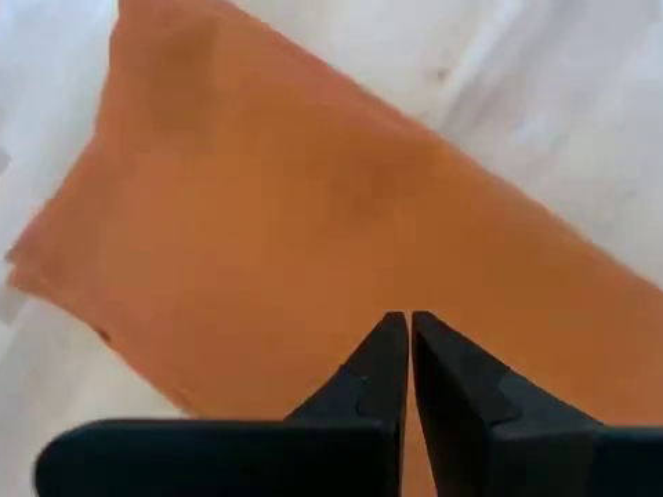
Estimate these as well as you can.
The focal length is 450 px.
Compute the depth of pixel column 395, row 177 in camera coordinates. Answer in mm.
I'd estimate 129 mm.
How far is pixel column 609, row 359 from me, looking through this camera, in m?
It's about 0.119 m away.
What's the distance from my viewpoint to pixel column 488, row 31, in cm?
12.9 cm, roughly.
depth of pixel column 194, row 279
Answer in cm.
About 14.3 cm.
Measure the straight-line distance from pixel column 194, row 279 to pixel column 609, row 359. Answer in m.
About 0.124 m apart.
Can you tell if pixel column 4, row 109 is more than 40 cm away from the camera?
no
